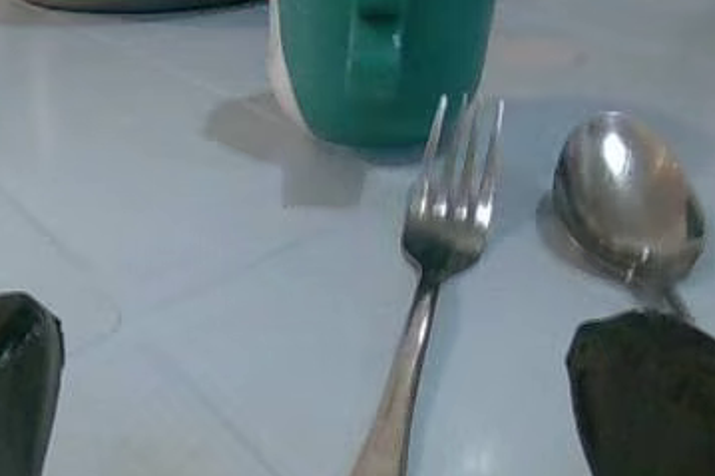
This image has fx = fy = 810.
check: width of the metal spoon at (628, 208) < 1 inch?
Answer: No
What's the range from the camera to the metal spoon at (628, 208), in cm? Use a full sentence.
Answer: The metal spoon at (628, 208) lies at roughly 22.6 centimeters from the camera.
